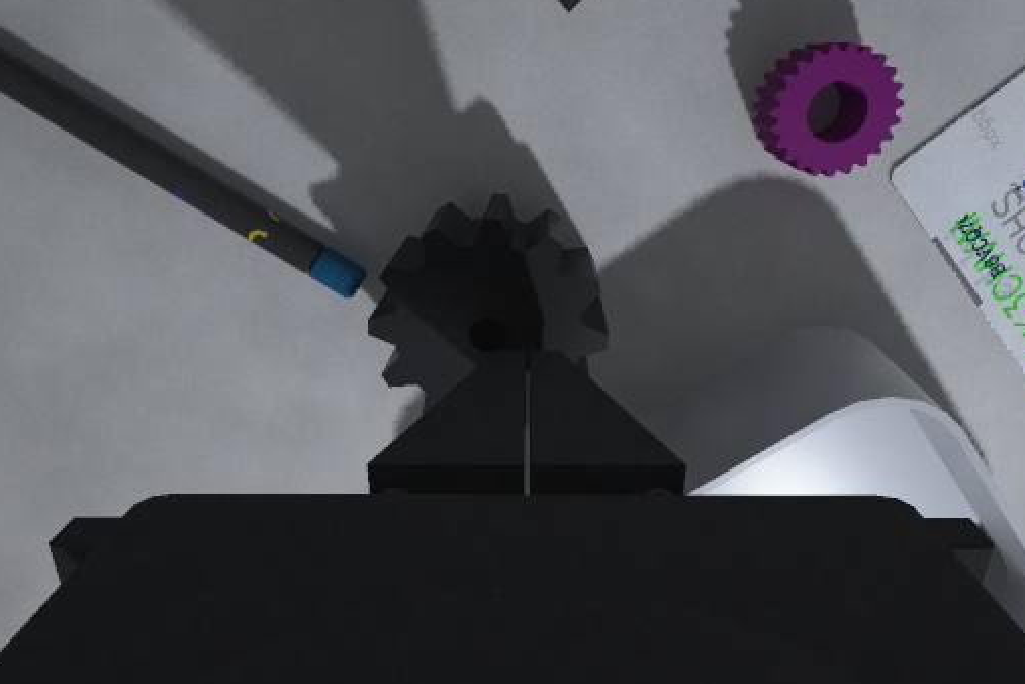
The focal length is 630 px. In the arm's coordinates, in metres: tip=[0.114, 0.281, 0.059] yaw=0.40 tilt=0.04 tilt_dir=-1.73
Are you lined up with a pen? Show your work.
Pen: pixel (128, 146)
Going straight down, the gripper lands at: (528, 367)
Offset right in the picture ~ -0.089 m
Offset up in the picture ~ 0.046 m
Picture right, in the arm's axes = (cos(yaw), sin(yaw)) = (cos(0.40), sin(0.40)) = (0.921, 0.389)
Picture up, in the arm's axes = (-sin(yaw), cos(yaw)) = (-0.389, 0.921)
Move = offset right * picture right + offset up * picture up = -0.089 * (0.921, 0.389) + 0.046 * (-0.389, 0.921) = (-0.100, 0.008) m
New position = tip + move = (0.114, 0.281) + (-0.100, 0.008) = (0.014, 0.289) m
Distance to move = sqrt((-0.100)**2 + 0.008**2) = 0.100 m
Lined up (within 0.02 m)? 0.100 >= 0.02, so no
